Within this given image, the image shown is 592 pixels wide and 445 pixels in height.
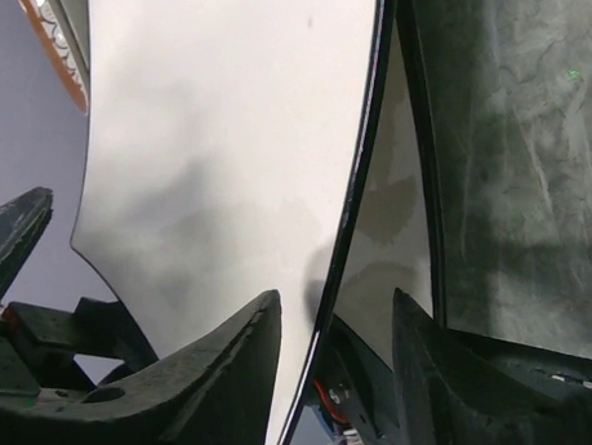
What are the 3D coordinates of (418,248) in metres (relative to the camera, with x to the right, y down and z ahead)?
(0.036, 0.007, 0.145)

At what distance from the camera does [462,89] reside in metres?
0.128

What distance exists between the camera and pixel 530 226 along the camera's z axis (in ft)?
0.414

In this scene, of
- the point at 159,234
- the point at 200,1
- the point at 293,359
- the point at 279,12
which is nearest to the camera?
the point at 279,12

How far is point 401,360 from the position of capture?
0.382ft

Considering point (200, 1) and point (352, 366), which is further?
point (352, 366)

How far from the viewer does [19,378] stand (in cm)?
22.9

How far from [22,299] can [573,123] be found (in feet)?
1.996

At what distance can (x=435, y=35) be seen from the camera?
0.129 meters

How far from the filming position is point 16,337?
27.7cm

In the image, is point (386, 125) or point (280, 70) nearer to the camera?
point (386, 125)

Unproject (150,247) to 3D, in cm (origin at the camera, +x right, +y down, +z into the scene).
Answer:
(-7.1, 1.2, 25.8)

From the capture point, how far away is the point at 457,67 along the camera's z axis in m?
0.126

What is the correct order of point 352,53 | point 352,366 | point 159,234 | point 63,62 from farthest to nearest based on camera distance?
point 63,62 > point 352,366 > point 159,234 > point 352,53

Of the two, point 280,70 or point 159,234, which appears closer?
point 280,70

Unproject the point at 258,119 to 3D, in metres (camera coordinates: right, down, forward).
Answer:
(-0.012, -0.033, 0.168)

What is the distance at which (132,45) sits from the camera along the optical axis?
24.6 centimetres

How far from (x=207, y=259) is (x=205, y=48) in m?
0.082

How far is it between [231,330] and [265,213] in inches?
2.62

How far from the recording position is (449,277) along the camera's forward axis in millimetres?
170

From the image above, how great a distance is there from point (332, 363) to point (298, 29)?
208 millimetres

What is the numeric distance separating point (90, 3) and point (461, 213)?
8.62 inches

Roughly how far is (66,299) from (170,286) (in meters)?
0.411
